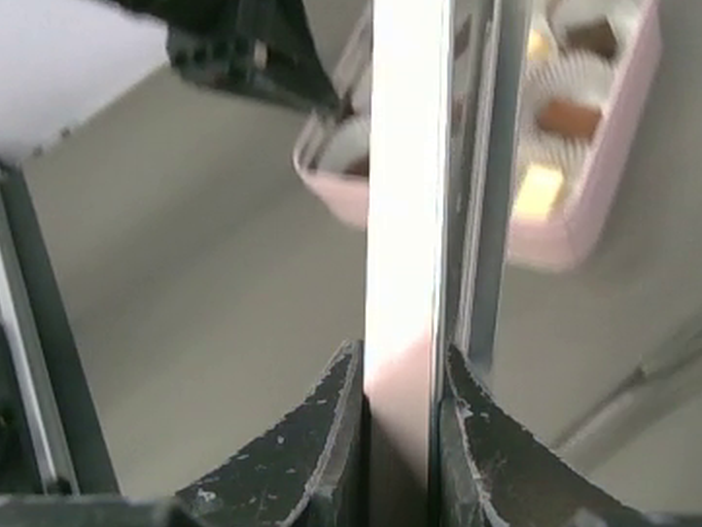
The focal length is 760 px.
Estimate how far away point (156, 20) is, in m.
0.395
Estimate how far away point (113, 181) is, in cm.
60.1
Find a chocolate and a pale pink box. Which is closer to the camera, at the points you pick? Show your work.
Chocolate: at (594, 37), depth ~ 47.8 cm
Pale pink box: at (555, 245), depth ~ 42.2 cm
Compare the depths: 42.2 < 47.8
Closer to the camera: pale pink box
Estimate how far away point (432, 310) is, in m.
0.109
